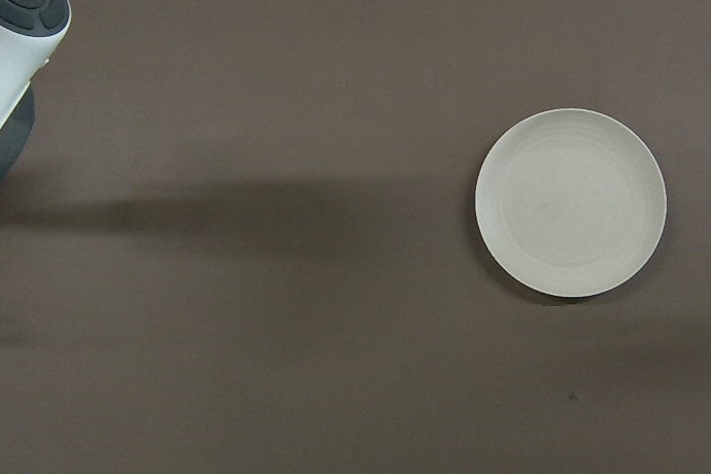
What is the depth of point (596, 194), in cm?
85.2
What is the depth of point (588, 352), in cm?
84.2
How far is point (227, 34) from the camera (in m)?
0.884
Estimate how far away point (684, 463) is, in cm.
82.5
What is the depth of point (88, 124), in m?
0.875
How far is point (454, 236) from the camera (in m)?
0.852
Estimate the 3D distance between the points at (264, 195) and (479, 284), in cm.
28.5
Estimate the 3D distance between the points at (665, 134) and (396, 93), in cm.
33.7
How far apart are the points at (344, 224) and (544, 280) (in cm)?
24.9
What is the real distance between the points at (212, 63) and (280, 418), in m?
0.444
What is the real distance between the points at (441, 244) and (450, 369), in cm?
14.9
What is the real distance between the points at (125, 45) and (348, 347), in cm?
46.8
